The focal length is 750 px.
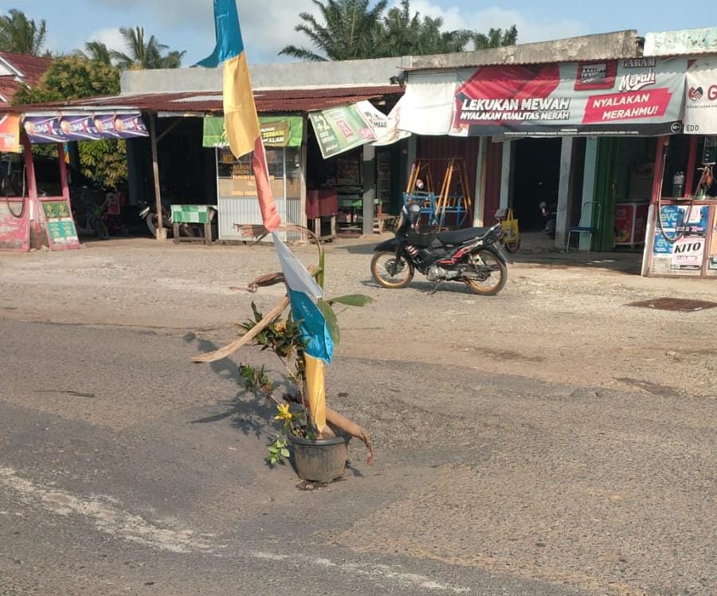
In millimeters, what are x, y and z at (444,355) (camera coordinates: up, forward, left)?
(-576, 7434, -854)

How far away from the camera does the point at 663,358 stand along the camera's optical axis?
23.9 ft

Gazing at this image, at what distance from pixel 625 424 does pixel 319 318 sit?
256 cm

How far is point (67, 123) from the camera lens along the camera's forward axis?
15.2m

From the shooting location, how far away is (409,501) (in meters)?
4.32

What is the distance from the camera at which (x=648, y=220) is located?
39.2 feet

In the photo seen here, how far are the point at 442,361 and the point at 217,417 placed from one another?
2.45 m

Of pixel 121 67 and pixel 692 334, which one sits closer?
pixel 692 334

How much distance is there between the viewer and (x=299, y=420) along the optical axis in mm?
4703

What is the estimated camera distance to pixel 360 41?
121 ft

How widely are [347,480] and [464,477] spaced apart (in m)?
0.73

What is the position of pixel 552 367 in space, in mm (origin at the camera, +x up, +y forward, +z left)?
(-651, 6961, -1810)

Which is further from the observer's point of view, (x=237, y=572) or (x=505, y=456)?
(x=505, y=456)

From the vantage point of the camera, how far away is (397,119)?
13.8m

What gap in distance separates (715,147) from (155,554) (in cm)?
1116

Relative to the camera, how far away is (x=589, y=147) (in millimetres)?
15320

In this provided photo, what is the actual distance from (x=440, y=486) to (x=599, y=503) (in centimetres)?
91

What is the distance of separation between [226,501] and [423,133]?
1031 centimetres

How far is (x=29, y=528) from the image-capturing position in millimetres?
3986

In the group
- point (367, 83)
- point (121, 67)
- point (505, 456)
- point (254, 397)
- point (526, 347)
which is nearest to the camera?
point (505, 456)

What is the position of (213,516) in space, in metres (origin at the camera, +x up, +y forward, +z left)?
(-1.24, 4.23, 0.82)

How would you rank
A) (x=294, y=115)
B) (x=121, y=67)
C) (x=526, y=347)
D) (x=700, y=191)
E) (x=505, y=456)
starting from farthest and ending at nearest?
(x=121, y=67) > (x=294, y=115) > (x=700, y=191) > (x=526, y=347) > (x=505, y=456)

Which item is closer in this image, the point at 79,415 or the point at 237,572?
the point at 237,572
